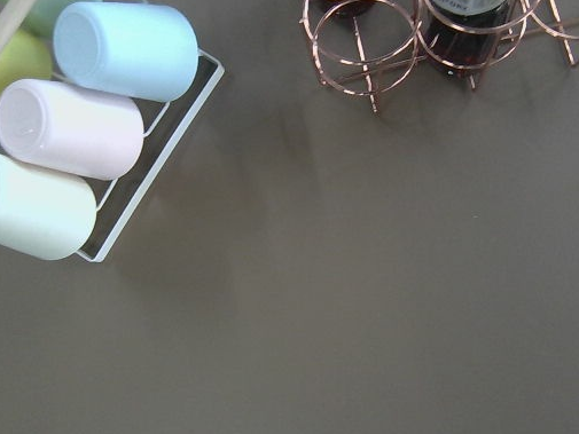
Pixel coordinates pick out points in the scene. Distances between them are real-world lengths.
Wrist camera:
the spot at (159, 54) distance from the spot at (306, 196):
174 millimetres
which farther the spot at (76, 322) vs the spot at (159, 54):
The spot at (76, 322)
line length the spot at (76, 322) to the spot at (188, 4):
329 millimetres
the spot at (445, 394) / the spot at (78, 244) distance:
327 millimetres
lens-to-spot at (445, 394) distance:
445 millimetres
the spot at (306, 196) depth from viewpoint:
491 millimetres
